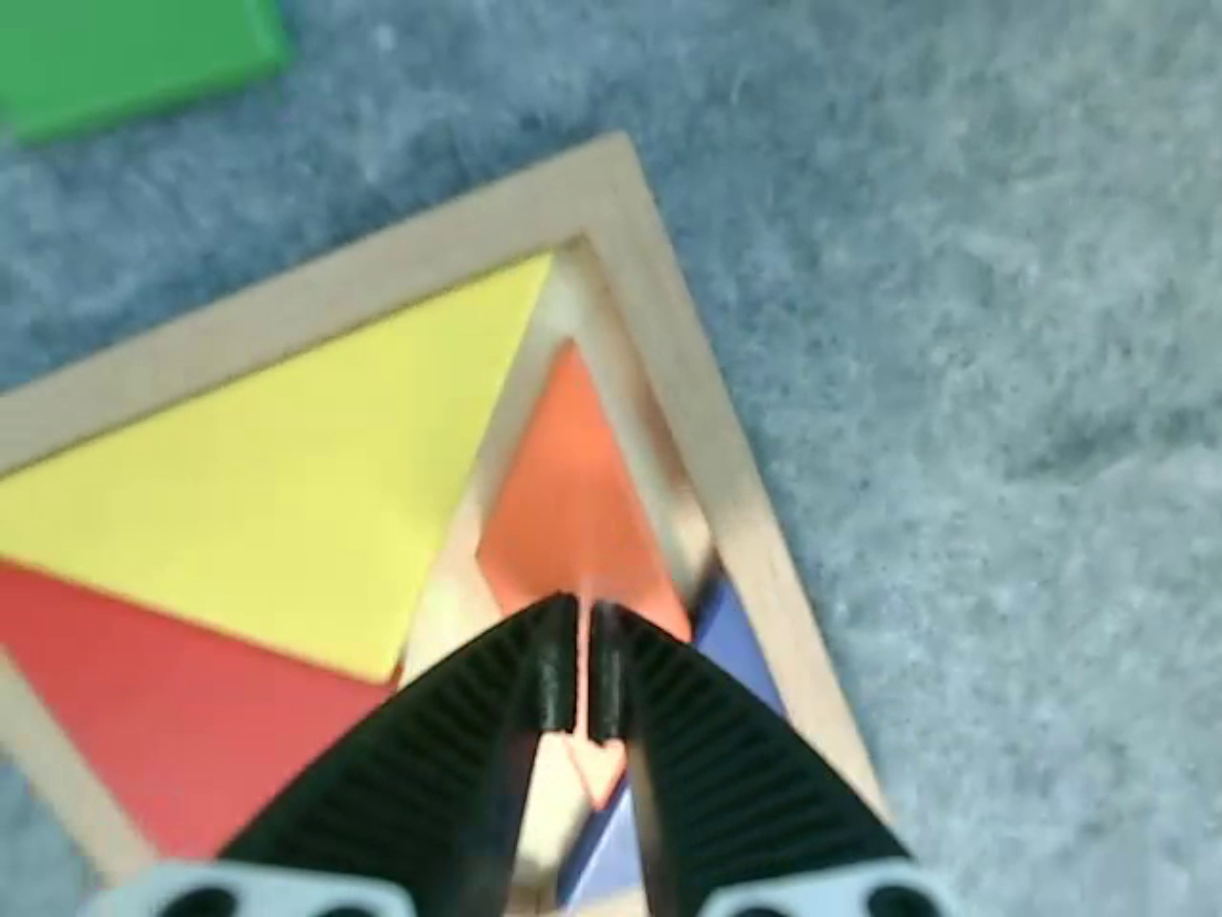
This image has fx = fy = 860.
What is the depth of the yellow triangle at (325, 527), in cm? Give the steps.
Physical size ≈ 4.8 cm
Opposite edges: (260, 371), (387, 675)
Size in pixels = sqrt((387 - 260)^2 + (675 - 371)^2) = 329 px
Depth = focal length * physical size / size in pixels = 860 * 4.8 / 329 = 12.5 cm
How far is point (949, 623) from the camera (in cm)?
14.3
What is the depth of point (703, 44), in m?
0.116
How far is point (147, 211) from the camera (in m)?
0.116
